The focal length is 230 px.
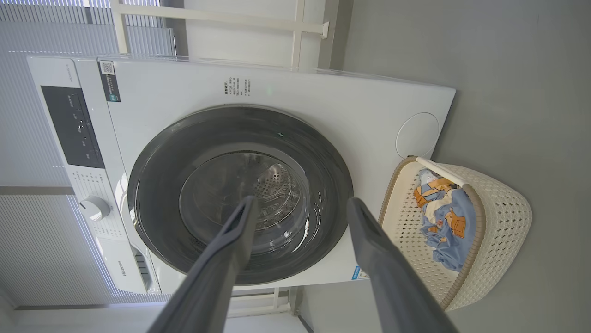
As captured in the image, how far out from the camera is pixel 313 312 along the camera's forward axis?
5.026 ft

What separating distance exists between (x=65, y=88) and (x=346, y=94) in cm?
49.3

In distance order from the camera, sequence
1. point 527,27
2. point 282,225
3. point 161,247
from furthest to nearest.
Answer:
point 282,225 > point 161,247 > point 527,27

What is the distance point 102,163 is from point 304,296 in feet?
5.647

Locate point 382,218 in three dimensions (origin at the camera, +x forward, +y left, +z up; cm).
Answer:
(54.7, -20.8, -12.6)

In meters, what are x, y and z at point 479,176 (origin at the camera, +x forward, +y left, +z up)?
(0.393, -0.323, -0.018)

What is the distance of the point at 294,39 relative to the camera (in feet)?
3.567

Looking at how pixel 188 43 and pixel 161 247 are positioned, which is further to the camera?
pixel 188 43

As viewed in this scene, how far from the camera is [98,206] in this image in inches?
17.88

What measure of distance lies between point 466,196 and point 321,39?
1.062m

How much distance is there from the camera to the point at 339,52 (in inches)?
42.57

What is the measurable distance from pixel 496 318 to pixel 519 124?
35.7 cm

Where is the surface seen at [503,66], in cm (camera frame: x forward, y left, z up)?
(40.7, -38.5, 18.6)

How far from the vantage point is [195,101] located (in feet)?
1.320

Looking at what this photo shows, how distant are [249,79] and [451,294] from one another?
1.547 ft

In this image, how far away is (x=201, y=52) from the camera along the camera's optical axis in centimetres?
109.8

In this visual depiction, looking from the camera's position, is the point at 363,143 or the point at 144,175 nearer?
the point at 144,175

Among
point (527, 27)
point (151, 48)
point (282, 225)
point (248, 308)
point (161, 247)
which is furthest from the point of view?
point (248, 308)

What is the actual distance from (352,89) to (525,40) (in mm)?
299

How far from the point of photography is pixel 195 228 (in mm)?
543

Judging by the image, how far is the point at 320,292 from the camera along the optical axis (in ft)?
4.589

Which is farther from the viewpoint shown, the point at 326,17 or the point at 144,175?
the point at 326,17

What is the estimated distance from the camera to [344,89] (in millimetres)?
437
